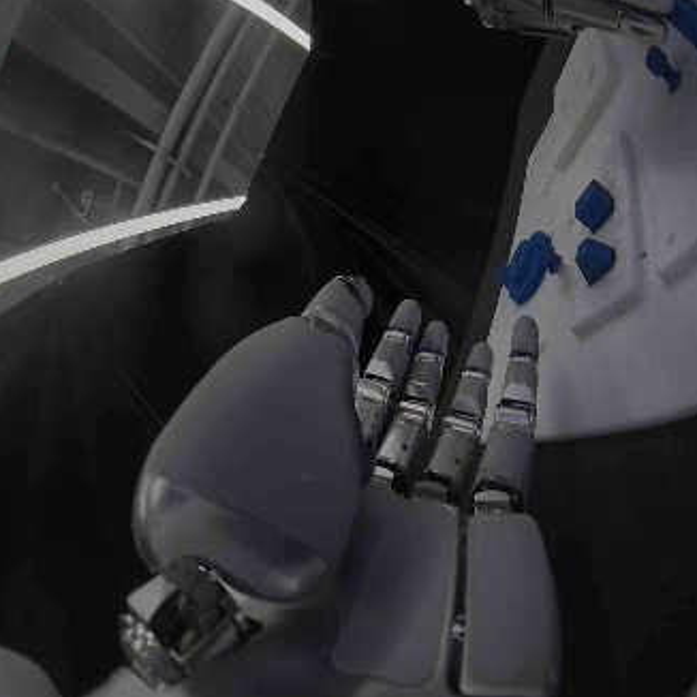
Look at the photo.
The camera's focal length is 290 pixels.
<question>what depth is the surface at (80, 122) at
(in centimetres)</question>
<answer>~122.9 cm</answer>
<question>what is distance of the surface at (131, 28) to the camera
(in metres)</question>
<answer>~1.181 m</answer>
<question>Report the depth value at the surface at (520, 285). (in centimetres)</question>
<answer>~19.3 cm</answer>
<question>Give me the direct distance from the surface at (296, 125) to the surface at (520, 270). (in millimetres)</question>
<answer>~1833 mm</answer>
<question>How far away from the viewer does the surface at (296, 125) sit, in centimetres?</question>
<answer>~160.5 cm</answer>
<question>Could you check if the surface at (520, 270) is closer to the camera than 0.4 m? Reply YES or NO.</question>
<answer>YES</answer>
